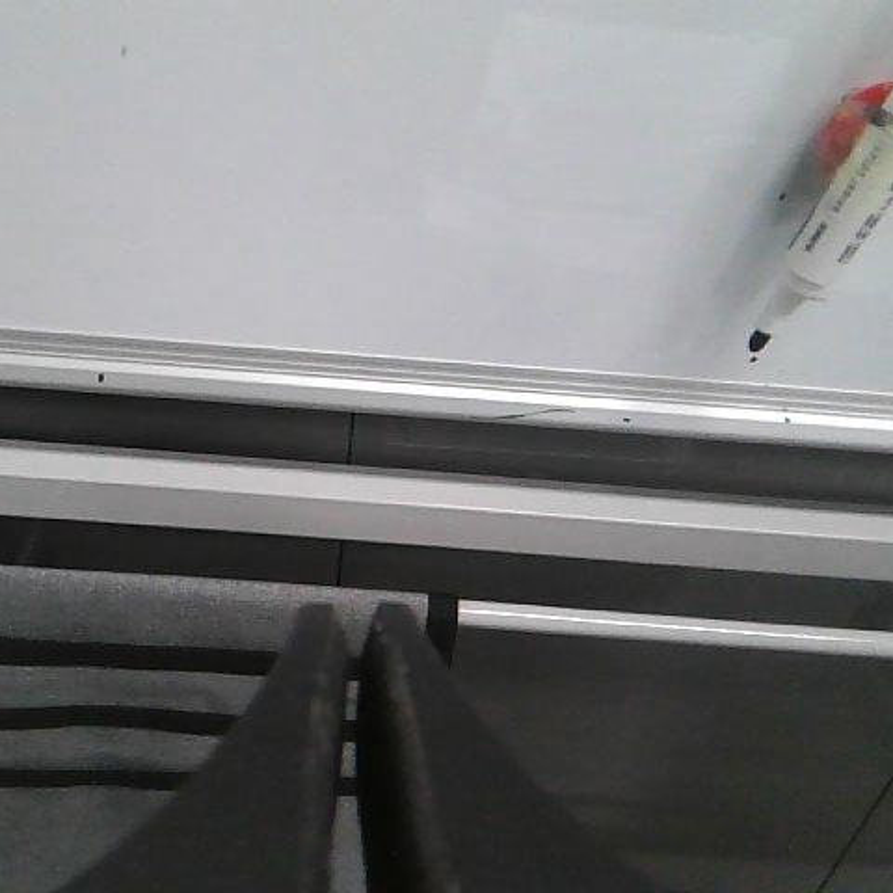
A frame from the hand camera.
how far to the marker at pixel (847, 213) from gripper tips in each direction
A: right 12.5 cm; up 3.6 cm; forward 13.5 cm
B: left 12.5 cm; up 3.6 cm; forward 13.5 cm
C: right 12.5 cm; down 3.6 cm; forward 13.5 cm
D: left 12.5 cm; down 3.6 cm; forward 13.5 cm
A
